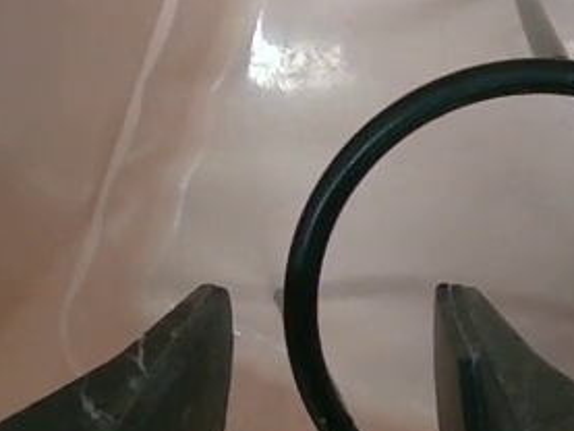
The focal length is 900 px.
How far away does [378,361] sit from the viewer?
276 mm

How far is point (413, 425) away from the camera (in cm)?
27.9

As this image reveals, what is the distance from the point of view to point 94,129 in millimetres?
206

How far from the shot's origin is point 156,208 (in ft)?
0.868

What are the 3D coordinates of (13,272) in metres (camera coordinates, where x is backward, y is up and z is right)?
(-0.193, -0.012, -0.056)

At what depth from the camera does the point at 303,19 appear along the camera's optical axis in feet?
0.856

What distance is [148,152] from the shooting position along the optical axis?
0.245 meters

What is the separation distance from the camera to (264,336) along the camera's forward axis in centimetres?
27.9

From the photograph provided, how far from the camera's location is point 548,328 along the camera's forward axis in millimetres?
267

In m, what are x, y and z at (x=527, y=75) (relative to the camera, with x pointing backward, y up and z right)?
(-0.144, 0.023, 0.040)

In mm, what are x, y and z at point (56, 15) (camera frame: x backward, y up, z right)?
(-167, 36, -41)

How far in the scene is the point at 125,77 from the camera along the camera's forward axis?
212 mm
